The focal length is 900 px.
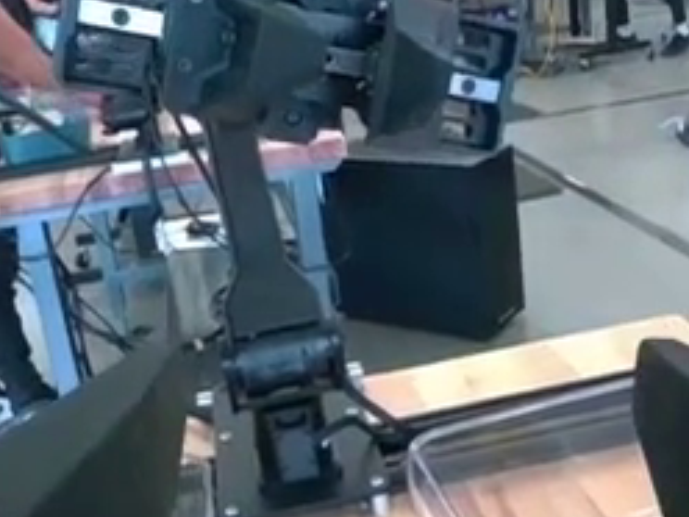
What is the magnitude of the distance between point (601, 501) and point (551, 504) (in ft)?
0.11

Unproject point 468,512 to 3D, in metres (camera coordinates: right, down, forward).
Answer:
(0.088, 0.181, 0.644)

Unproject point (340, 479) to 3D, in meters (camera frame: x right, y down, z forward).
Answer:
(-0.003, 0.162, 0.665)

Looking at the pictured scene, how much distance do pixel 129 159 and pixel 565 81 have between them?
4.33 meters

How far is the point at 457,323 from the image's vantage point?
267.0 cm

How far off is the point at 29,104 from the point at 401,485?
1.59m

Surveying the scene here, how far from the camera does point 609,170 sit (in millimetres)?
4134

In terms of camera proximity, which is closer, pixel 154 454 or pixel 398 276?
pixel 154 454

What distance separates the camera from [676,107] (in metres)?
4.93

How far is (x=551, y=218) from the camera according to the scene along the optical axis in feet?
11.86

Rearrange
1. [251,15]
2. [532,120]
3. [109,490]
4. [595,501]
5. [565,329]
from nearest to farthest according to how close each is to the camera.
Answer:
[109,490] < [251,15] < [595,501] < [565,329] < [532,120]

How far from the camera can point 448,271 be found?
2621mm

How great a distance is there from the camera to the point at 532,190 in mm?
4002

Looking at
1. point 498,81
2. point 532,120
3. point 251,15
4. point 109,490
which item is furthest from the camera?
point 532,120

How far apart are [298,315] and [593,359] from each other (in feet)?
1.03

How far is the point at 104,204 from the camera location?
180.5cm

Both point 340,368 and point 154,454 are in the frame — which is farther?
point 340,368

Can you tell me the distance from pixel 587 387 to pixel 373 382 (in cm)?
20.6

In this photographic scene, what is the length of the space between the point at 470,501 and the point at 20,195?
1.39 meters

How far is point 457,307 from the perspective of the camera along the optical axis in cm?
264.8

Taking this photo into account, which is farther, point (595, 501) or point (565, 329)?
point (565, 329)

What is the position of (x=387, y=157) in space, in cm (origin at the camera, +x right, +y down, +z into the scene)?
(12.6, -30.1, 264.0)

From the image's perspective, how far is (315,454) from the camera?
2.183ft
